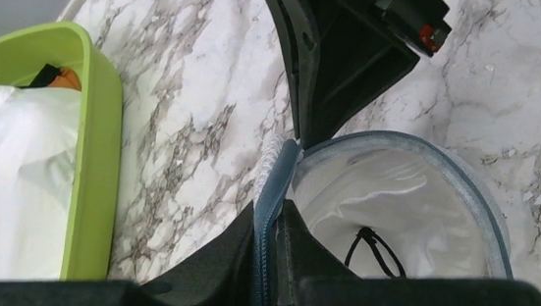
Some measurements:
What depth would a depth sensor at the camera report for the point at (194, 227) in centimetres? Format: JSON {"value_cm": 45.9}
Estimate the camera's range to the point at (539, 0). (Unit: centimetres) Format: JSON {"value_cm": 36.5}
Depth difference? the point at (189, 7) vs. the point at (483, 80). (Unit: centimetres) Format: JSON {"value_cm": 17.2}
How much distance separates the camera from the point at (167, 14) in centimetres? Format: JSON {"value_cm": 55.4}
